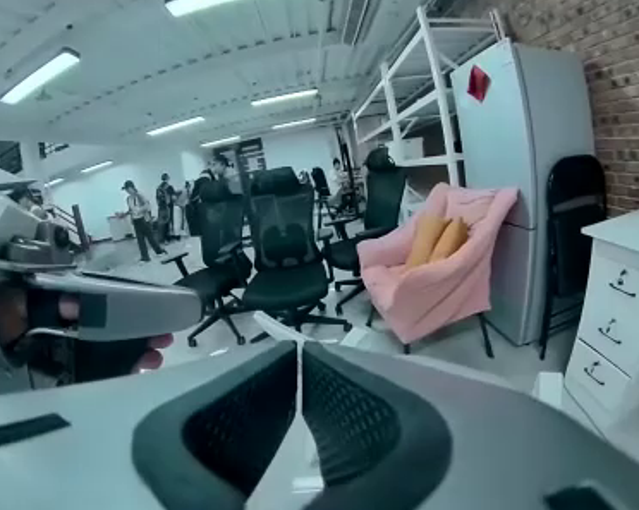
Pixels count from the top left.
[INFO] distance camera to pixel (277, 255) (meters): 1.832
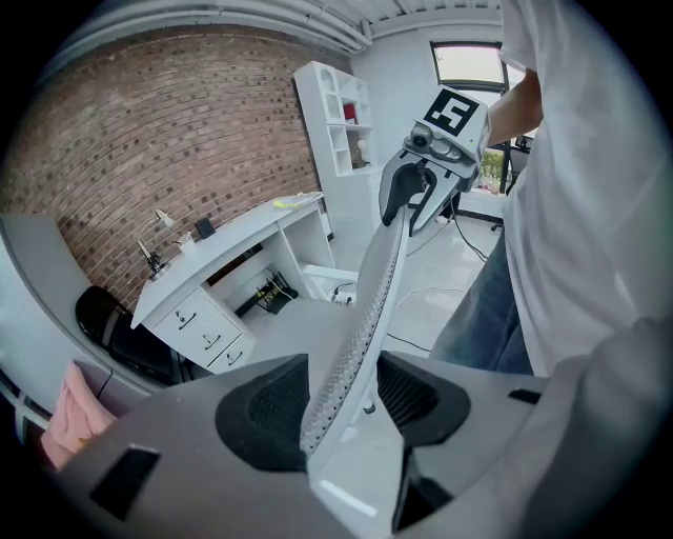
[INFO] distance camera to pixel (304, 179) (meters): 1.509
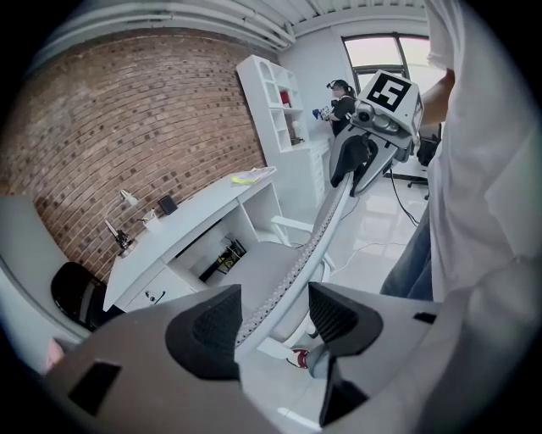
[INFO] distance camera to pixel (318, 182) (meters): 1.529
